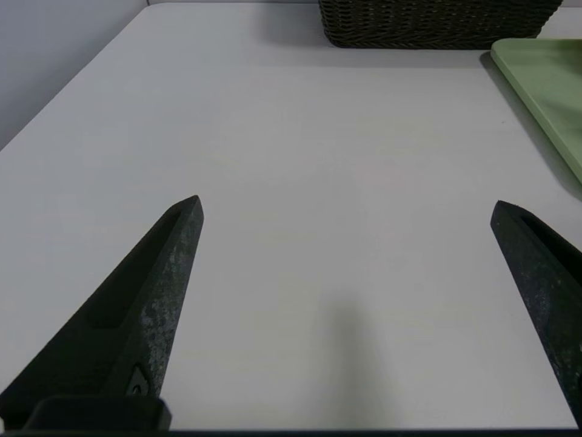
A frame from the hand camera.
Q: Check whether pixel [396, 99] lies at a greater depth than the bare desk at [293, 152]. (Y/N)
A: Y.
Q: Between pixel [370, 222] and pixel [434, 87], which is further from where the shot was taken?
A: Given pixel [434, 87] and pixel [370, 222], the farther one from the lens is pixel [434, 87].
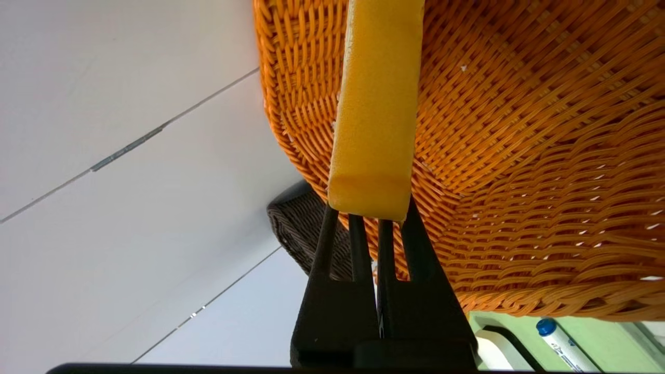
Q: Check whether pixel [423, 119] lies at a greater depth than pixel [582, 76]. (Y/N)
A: Y.
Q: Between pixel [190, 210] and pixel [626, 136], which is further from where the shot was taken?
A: Given pixel [626, 136] and pixel [190, 210], the farther one from the lens is pixel [190, 210].
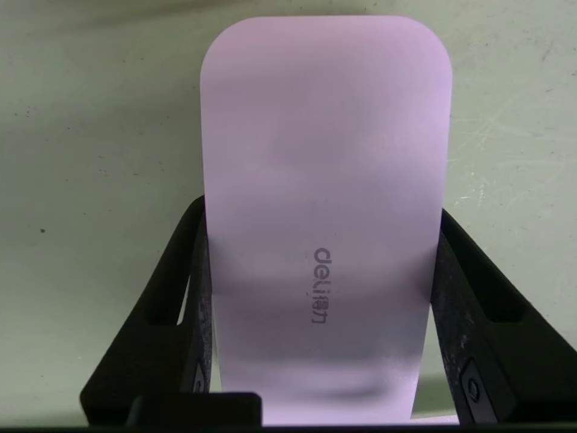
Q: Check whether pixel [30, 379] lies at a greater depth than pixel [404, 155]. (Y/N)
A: Y.
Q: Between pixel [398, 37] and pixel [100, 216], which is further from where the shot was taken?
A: Given pixel [100, 216] and pixel [398, 37], the farther one from the lens is pixel [100, 216].
